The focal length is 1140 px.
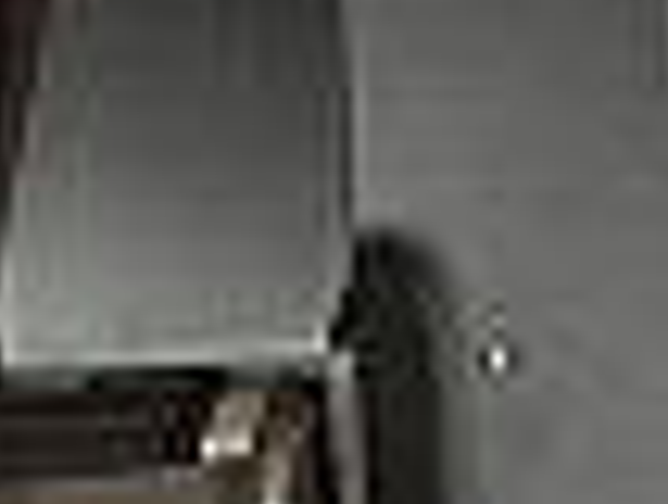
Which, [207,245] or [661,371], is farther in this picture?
[207,245]

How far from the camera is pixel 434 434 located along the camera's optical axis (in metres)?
0.41

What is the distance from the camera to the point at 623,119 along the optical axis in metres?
0.41

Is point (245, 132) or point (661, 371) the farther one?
point (245, 132)

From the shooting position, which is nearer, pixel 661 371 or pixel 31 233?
pixel 661 371

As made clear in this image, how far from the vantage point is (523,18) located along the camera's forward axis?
432 millimetres

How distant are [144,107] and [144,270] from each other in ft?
0.25

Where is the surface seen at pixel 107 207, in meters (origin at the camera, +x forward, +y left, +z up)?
(0.518, 0.102, 0.020)

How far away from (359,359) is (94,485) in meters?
0.14

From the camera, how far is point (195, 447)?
35.3cm

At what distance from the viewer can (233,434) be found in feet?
1.16

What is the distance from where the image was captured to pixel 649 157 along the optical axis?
41.0 centimetres

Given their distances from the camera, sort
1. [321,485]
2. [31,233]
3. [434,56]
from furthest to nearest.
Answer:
[31,233]
[434,56]
[321,485]

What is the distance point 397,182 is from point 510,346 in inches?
3.03

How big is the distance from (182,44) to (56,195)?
0.09m

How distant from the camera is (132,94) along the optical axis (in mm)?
523

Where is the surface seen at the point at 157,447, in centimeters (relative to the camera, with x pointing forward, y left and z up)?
(35.2, 5.4, -6.1)

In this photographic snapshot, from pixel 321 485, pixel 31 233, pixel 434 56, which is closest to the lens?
pixel 321 485

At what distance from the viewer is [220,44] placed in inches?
20.01

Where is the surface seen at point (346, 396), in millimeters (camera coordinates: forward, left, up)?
(410, -5, -52)

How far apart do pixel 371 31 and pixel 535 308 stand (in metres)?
0.13

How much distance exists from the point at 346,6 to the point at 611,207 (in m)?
0.13

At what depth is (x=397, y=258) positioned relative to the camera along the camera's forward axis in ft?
1.40
